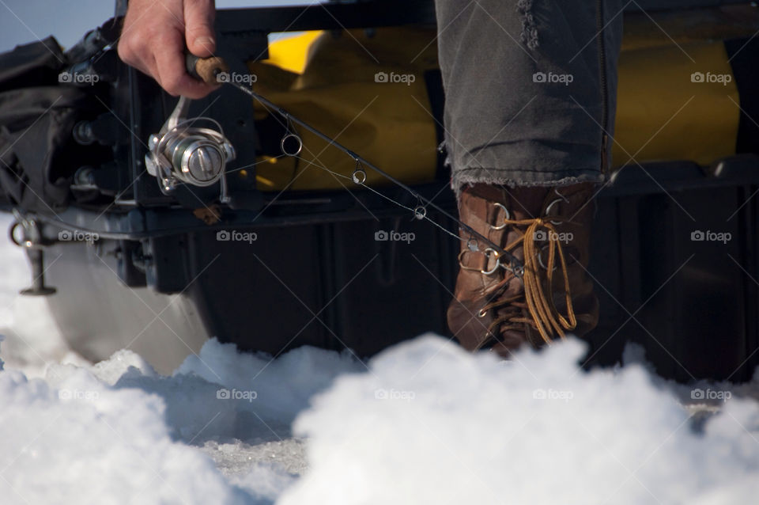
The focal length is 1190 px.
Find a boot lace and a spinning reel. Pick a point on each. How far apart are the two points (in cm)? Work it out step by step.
Boot lace: pixel (534, 286), depth ≈ 132.5 cm
Spinning reel: pixel (189, 152), depth ≈ 130.5 cm
Difference across the image ≈ 40.9 cm
Depth difference = 132.5 - 130.5 = 2.0 cm
Total distance = √(difference across the image² + depth difference²) = √(40.9² + 2.0²) = 40.9 cm
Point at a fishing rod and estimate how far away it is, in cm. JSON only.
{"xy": [215, 158], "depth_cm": 131.7}
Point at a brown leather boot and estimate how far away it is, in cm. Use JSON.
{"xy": [542, 259], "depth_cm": 133.7}
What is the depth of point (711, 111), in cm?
154.8
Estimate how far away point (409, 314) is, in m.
1.605
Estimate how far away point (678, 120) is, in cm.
154.7
